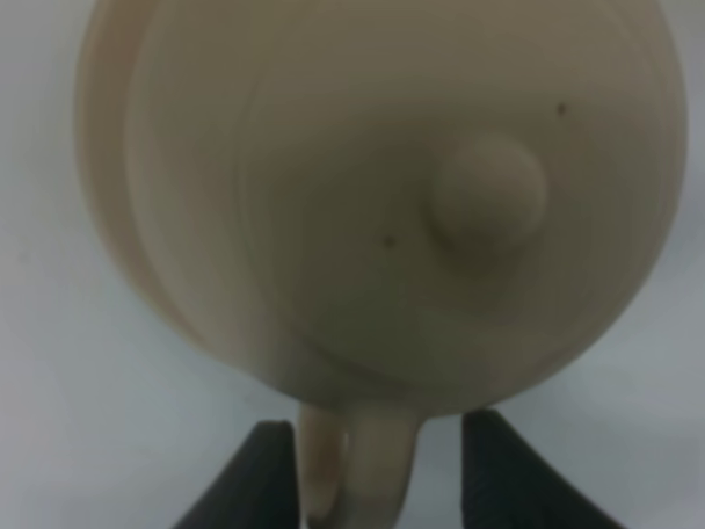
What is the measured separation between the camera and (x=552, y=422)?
177mm

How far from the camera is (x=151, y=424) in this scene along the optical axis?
15.0cm

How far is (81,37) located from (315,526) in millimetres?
96

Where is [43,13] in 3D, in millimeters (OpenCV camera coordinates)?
(-55, -44, 125)

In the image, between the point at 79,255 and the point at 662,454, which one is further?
the point at 662,454

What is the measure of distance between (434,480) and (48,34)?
0.422 ft

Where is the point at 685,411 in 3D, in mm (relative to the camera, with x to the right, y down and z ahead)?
(88, 39, 188)

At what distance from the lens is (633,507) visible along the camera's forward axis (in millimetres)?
192

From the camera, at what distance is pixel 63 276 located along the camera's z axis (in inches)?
5.43

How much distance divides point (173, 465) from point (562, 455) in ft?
0.319

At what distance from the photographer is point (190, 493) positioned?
0.157 m

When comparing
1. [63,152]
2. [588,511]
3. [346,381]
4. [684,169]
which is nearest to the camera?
[588,511]

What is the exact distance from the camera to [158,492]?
0.507 feet

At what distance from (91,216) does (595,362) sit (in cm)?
12.3

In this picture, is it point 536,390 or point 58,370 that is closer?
point 58,370

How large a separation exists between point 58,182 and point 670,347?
150 mm

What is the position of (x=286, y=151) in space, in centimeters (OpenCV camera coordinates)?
(-0.9, -1.6, 9.9)

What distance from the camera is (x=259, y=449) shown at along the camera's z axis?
103 millimetres

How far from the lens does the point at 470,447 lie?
0.341 ft

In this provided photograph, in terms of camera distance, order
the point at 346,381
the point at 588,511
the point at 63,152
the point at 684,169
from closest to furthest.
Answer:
the point at 588,511, the point at 346,381, the point at 63,152, the point at 684,169

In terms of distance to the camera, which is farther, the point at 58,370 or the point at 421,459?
the point at 421,459

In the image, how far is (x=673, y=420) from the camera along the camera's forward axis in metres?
0.187

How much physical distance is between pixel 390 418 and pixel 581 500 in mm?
34
